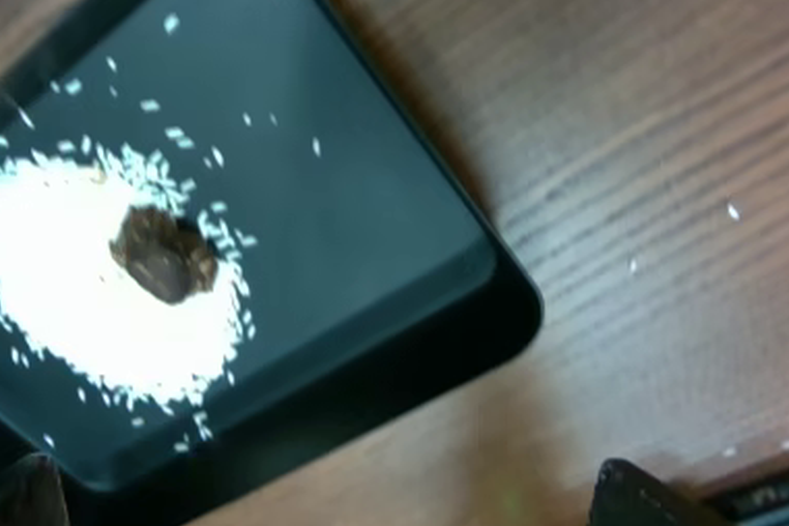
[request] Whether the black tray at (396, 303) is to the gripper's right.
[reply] Yep.
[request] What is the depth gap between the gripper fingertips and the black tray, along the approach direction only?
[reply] 7.1 inches.
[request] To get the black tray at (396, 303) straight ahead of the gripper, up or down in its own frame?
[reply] Down.
